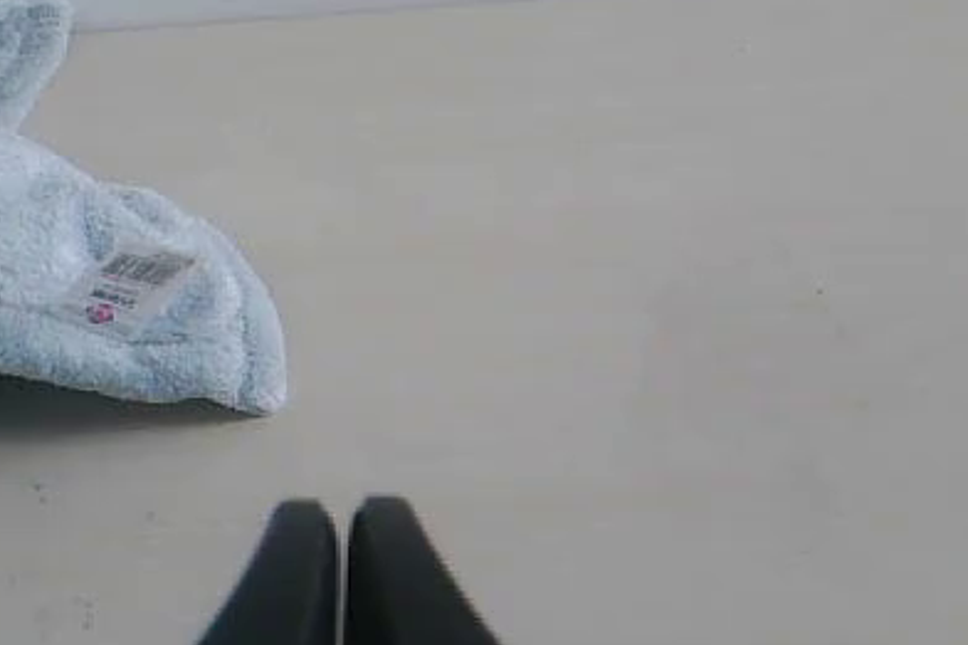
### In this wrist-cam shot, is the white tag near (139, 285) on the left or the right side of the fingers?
Left, that's it.

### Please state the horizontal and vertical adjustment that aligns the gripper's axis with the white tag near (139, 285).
You'd move 6.5 centimetres to the left and 7.1 centimetres down.

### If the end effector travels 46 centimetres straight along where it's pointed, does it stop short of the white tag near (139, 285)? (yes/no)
No.

